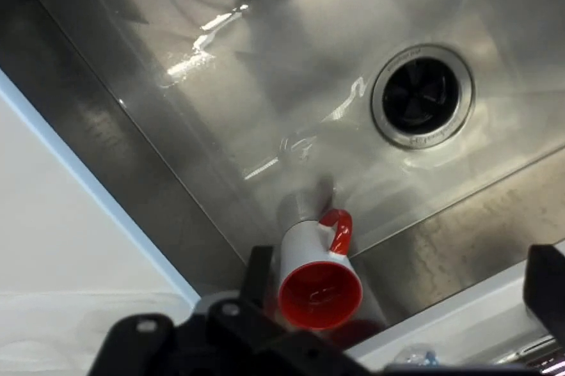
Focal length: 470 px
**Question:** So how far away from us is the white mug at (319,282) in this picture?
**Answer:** 21.3 inches.

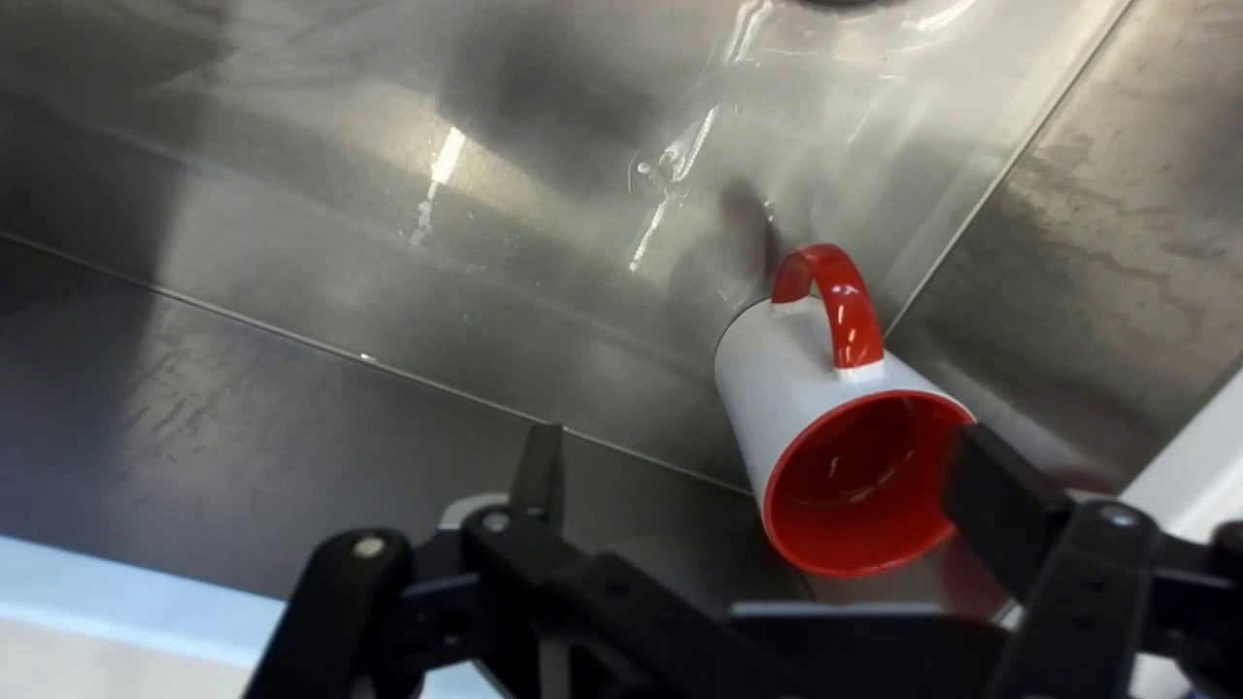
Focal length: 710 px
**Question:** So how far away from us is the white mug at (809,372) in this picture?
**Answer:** 11.3 inches.

